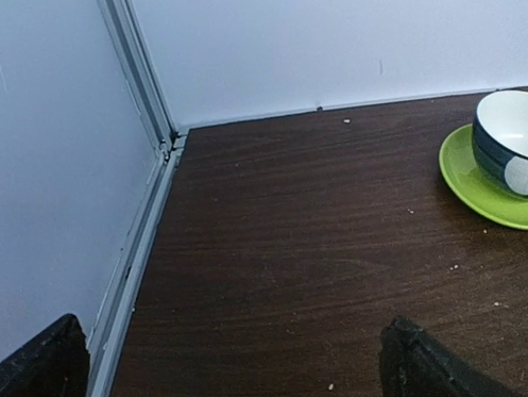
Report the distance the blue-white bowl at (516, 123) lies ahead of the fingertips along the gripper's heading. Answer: Close to 19.7 centimetres.
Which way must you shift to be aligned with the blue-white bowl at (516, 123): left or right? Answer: Right, as far as I can tell.
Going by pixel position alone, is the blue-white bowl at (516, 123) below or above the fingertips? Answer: The blue-white bowl at (516, 123) appears above the fingertips in the picture.
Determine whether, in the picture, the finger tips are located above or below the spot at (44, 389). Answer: In the picture, the finger tips are above the spot at (44, 389).
